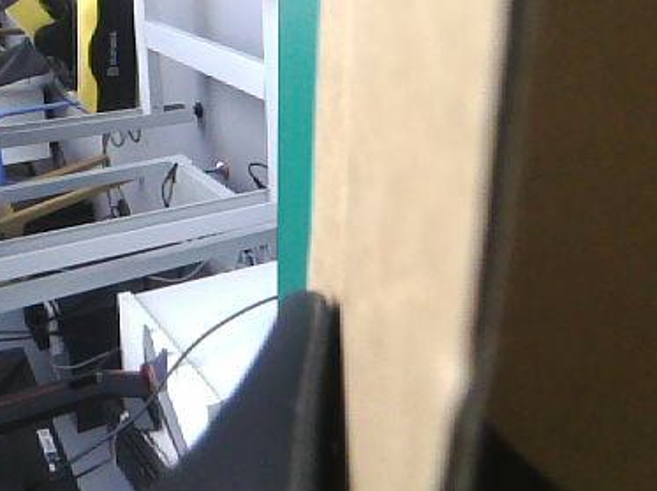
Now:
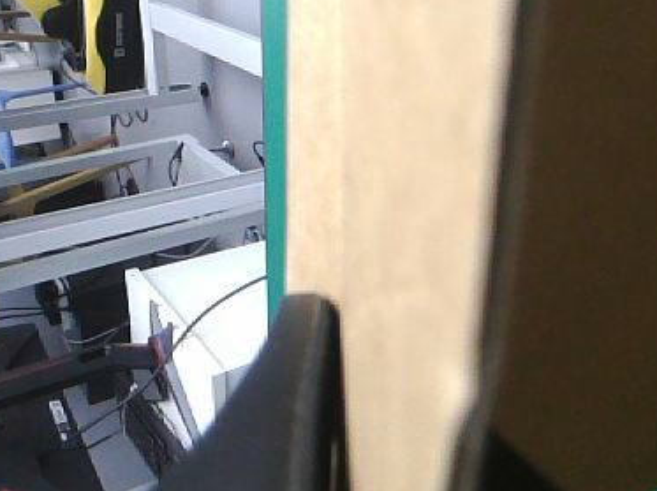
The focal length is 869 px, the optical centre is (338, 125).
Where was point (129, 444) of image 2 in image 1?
[119, 475]
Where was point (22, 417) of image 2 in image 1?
[9, 447]
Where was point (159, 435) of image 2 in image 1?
[151, 466]
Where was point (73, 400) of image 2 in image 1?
[62, 429]
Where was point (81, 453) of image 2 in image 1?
[70, 484]
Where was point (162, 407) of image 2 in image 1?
[155, 437]
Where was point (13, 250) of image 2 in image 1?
[1, 272]
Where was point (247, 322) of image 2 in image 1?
[242, 351]
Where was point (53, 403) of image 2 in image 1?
[42, 432]
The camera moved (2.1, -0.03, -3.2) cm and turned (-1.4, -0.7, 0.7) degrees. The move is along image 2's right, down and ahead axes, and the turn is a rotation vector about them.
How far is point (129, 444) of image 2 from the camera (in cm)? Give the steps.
Same point in image 1: (119, 475)
Lens distortion: small
With the camera's turn undone = (119, 475) rotated by (1.4, 0.7, -0.7) degrees = (136, 452)
Disparity in y = 452 - 444 = 8 px, too small to triangulate
Depth by eye ~ 171.5 cm
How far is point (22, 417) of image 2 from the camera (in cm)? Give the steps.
Same point in image 1: (9, 447)
Lens distortion: small
With the camera's turn undone = (9, 447) rotated by (1.4, 0.7, -0.7) degrees = (28, 426)
Disparity in y = 426 - 417 = 9 px, too small to triangulate
Depth by eye ~ 133.5 cm
